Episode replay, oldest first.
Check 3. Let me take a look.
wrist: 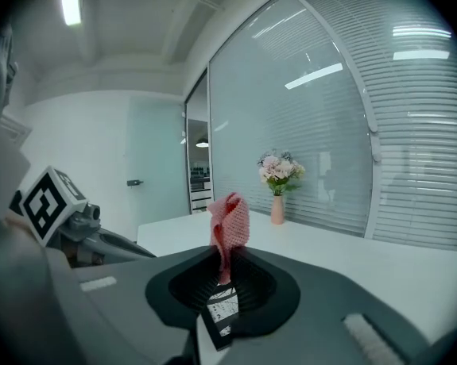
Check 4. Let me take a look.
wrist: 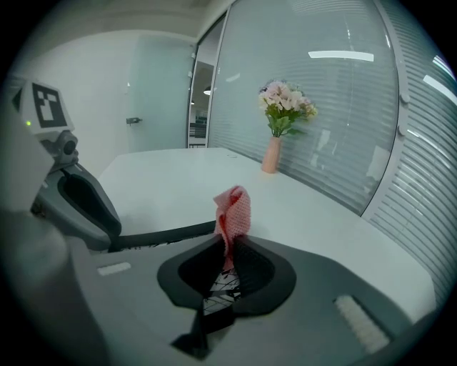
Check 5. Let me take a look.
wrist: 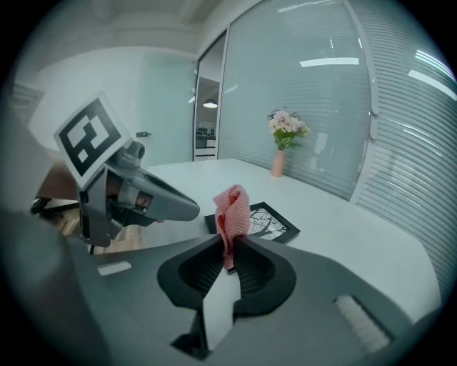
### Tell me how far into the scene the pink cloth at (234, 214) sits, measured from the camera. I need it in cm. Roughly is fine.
The camera sees the pink cloth at (234, 214) at a depth of 10 cm.

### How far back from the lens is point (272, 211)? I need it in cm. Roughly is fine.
Seen from the camera, point (272, 211) lies at a depth of 23 cm.

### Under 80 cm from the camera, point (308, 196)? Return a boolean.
true

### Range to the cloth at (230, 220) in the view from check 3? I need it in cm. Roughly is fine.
The estimated depth of the cloth at (230, 220) in the view from check 3 from the camera is 10 cm.

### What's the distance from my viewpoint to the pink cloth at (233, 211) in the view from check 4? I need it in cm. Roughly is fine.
The pink cloth at (233, 211) in the view from check 4 is at a depth of 11 cm.

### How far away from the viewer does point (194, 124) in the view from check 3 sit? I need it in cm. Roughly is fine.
The estimated depth of point (194, 124) in the view from check 3 from the camera is 220 cm.

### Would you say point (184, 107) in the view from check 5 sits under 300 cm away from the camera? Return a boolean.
true

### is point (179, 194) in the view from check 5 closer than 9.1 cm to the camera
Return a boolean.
false

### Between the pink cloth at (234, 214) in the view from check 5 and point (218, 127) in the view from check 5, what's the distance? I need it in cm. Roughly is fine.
The 3D distance between the pink cloth at (234, 214) in the view from check 5 and point (218, 127) in the view from check 5 comes to 106 cm.

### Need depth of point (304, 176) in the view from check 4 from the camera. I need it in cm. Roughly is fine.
The range from the camera to point (304, 176) in the view from check 4 is 35 cm.

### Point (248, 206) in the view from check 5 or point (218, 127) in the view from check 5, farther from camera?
Between point (248, 206) in the view from check 5 and point (218, 127) in the view from check 5, the object deeper in the scene is point (218, 127) in the view from check 5.

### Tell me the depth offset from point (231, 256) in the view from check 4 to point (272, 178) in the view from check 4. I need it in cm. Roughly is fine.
Point (272, 178) in the view from check 4 sits deeper in the scene than point (231, 256) in the view from check 4, by 24 cm.

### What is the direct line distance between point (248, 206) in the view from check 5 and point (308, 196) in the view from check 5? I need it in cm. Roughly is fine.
The vector from point (248, 206) in the view from check 5 to point (308, 196) in the view from check 5 has a length of 33 cm.

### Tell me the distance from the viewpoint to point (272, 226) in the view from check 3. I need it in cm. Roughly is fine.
Measured from the camera, point (272, 226) in the view from check 3 is 48 cm away.

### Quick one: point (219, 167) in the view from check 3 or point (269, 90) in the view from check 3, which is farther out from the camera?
Given point (269, 90) in the view from check 3 and point (219, 167) in the view from check 3, the farther one from the lens is point (219, 167) in the view from check 3.

